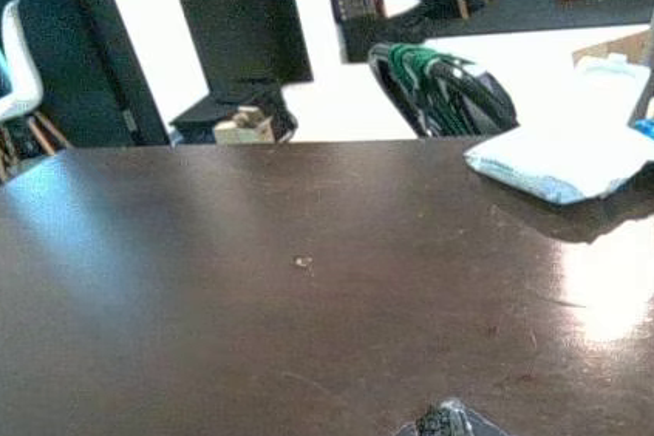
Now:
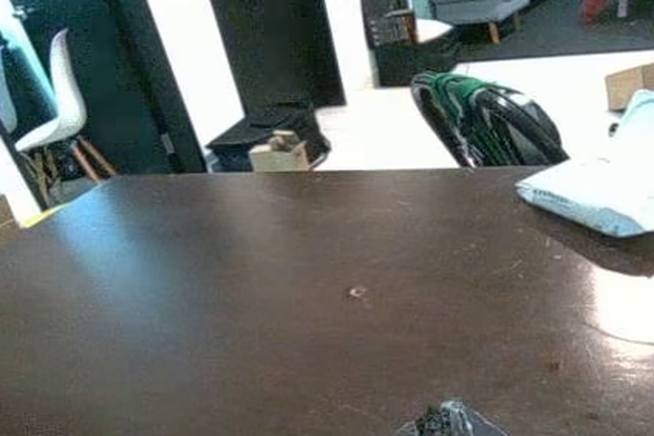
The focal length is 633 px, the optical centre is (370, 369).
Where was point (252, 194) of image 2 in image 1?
[206, 165]
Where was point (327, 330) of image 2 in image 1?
[272, 299]
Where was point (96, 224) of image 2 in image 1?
[45, 199]
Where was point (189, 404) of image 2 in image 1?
[131, 375]
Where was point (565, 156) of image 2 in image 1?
[514, 125]
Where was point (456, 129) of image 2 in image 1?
[412, 100]
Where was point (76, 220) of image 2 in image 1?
[25, 195]
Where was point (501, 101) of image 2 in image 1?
[456, 72]
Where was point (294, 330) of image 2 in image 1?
[240, 300]
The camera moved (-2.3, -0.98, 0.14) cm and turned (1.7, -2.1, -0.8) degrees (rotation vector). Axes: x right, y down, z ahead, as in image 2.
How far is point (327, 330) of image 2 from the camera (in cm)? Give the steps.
Match in image 1: (272, 299)
Lens distortion: small
With the camera's turn undone = (272, 299) rotated by (-1.7, 2.1, 0.8) degrees = (297, 317)
Parallax in x = 297 - 327 = -30 px
Pixels from centre = 297 - 370 = -73 px
Depth = (focal length * move right - pixels from centre * move ahead) / parallax = (633 * (-2.3) - (-73) * 0.14) / (-30) = (-1455.9 - (-10.22)) / (-30) = -1445.68 / (-30) = 48.2 cm
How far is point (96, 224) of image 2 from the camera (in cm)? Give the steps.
Match in image 1: (45, 199)
Lens distortion: small
With the camera's turn undone = (45, 199) rotated by (-1.7, 2.1, 0.8) degrees = (78, 218)
Parallax in x = 78 - 96 = -18 px
Pixels from centre = 78 - 370 = -292 px
Depth = (focal length * move right - pixels from centre * move ahead) / parallax = (633 * (-2.3) - (-292) * 0.14) / (-18) = (-1455.9 - (-40.88)) / (-18) = -1415.02 / (-18) = 78.6 cm
